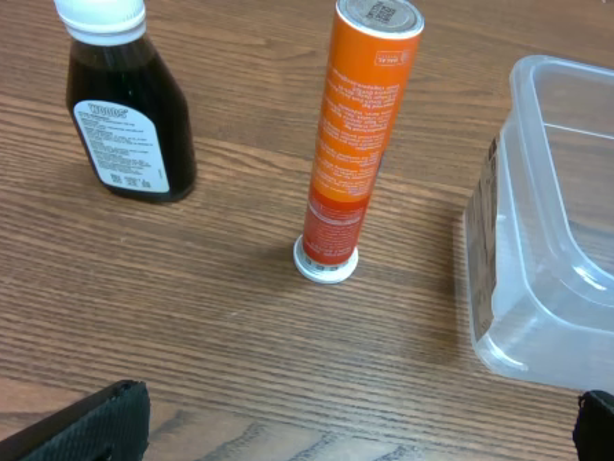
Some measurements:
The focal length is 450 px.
Q1. If the robot picked up the orange tube bottle at pixel (x=379, y=25) and set it down at the dark bottle at pixel (x=125, y=98), would the object move farther from the camera or closer to the camera?
A1. farther

Q2. Relative to the dark bottle at pixel (x=125, y=98), is the gripper on the right or the left in this photo?
A2. right

Q3. Is the gripper located right or left of the white cap at pixel (x=103, y=21) in the camera view?
A3. right

Q4. Pretend the robot grabs the orange tube bottle at pixel (x=379, y=25) and brings it to the white cap at pixel (x=103, y=21). Does the gripper carry it left or right in the frame?
A4. left

Q5. Determine whether a 5.2 cm forward translation of the gripper moves the fingertips beyond the point level with the white cap at pixel (x=103, y=21).
A5. no

Q6. In the camera image, is the dark bottle at pixel (x=125, y=98) up or down from the white cap at pixel (x=103, y=21)?
A6. down

